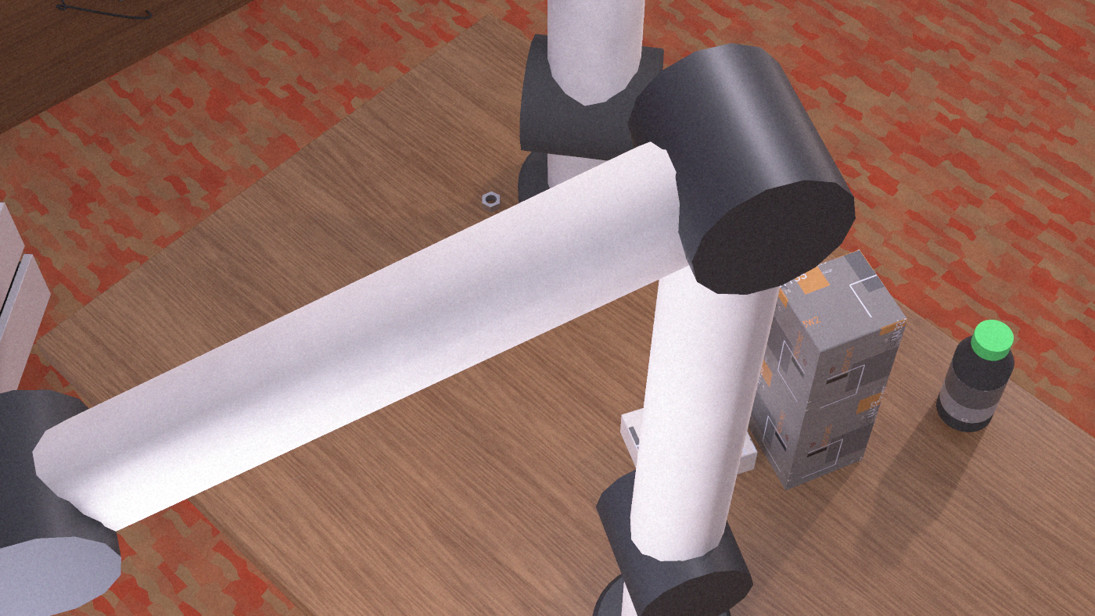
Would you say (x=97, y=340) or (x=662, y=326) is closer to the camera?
(x=662, y=326)

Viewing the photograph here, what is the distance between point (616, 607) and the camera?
46.33 inches

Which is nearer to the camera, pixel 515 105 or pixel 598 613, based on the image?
pixel 598 613

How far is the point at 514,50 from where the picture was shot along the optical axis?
1554 millimetres

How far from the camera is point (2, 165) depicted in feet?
7.962

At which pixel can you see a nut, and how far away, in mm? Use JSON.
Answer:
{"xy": [490, 205], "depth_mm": 1431}

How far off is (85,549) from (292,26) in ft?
6.326

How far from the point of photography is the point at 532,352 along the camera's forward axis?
134.9 centimetres

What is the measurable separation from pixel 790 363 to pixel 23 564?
60.0cm

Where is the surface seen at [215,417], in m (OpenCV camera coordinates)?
(-0.158, 0.052, 0.750)

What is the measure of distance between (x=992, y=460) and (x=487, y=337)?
68.2 cm

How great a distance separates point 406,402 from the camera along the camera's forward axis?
1.322 meters

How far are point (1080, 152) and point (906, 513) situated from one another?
1349 mm

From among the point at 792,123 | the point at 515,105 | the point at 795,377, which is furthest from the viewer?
the point at 515,105

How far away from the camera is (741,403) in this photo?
867 mm

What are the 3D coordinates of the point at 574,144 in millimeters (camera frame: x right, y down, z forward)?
(22, -135, 1299)

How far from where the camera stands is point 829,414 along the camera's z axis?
119.2 centimetres

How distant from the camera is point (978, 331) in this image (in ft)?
4.031
